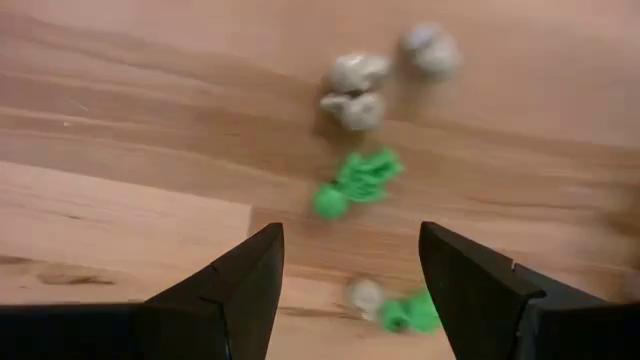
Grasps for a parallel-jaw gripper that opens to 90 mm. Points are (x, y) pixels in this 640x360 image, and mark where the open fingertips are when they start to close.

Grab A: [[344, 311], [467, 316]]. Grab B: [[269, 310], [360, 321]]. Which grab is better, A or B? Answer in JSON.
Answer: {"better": "A", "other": "misses"}

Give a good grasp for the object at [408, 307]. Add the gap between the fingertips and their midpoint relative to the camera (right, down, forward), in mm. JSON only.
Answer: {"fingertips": [[365, 313], [447, 307]], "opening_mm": 38, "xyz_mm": [38, 61, 152]}

